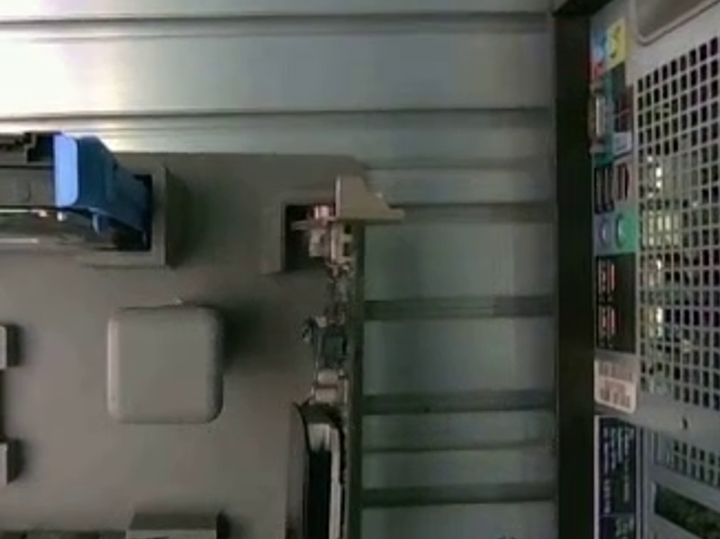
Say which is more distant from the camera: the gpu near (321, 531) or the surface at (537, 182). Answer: surface at (537, 182)
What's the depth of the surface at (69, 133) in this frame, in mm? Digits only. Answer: 356
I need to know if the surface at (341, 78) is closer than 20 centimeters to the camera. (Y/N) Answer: N
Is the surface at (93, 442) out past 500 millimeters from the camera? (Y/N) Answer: N
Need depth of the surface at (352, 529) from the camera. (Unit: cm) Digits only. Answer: 35.6
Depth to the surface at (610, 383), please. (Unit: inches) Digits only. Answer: 13.6
